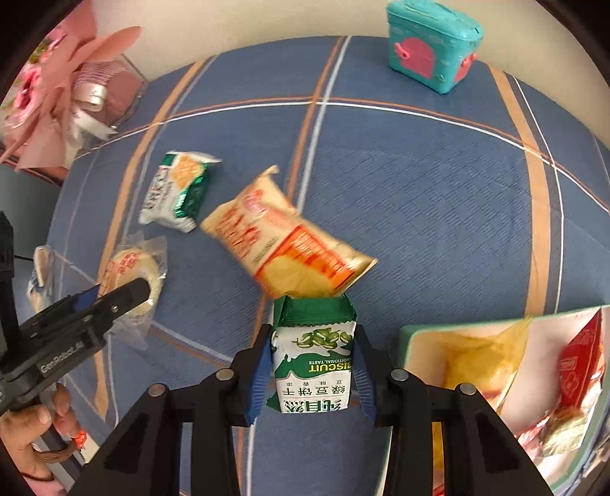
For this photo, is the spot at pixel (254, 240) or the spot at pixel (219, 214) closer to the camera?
The spot at pixel (254, 240)
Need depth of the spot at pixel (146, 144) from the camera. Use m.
Approx. 0.198 meters
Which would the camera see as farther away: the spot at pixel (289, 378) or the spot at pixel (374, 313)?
The spot at pixel (374, 313)
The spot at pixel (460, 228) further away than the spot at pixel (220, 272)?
No
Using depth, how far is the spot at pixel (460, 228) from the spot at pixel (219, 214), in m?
Approx. 0.156 meters
